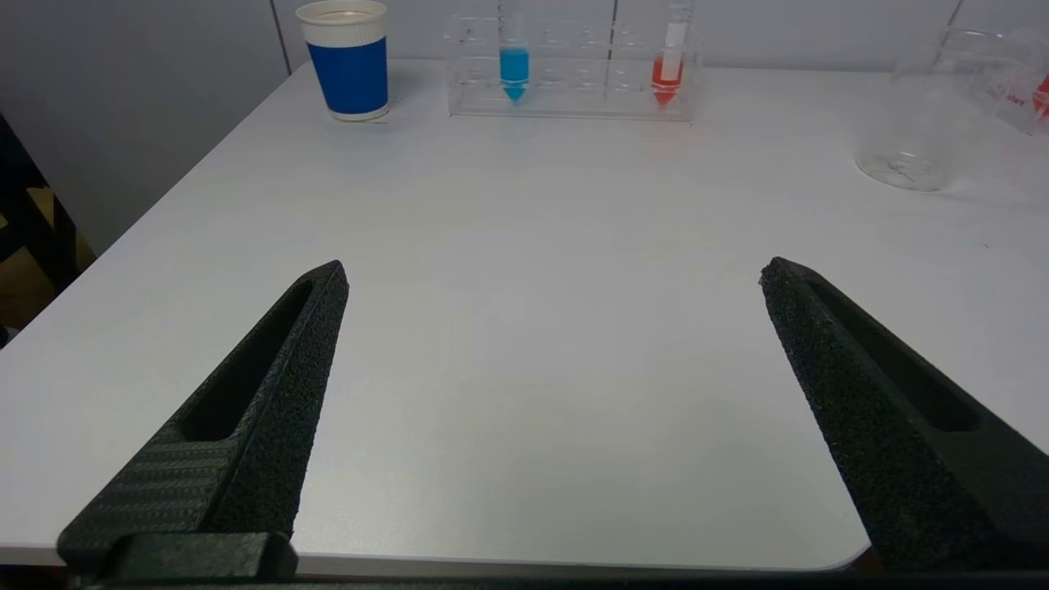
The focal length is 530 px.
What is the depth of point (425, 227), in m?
0.377
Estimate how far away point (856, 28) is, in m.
0.621
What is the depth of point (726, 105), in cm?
55.3
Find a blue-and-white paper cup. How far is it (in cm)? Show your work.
Pixel: (340, 46)
Endpoints: (313, 61), (386, 59)
Span in the image = √((386 − 313)² + (61 − 59)²) = 73 px
True span ≈ 6.4 cm
Distance = focal length × true span / span in the image = 530 × 6.4 / 73 = 46.5 cm
